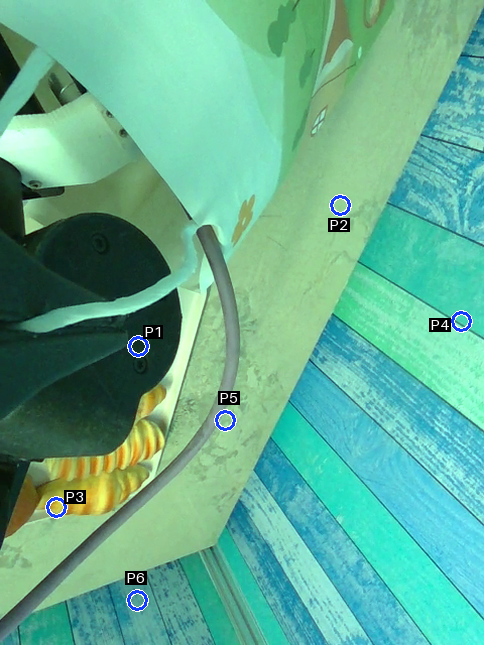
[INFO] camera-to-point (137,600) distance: 31.1 inches
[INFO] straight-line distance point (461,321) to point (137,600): 31.6 inches
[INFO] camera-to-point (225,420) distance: 25.2 inches
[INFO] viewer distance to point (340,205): 19.8 inches
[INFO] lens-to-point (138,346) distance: 4.9 inches
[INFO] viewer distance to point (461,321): 19.4 inches
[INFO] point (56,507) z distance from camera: 19.7 inches
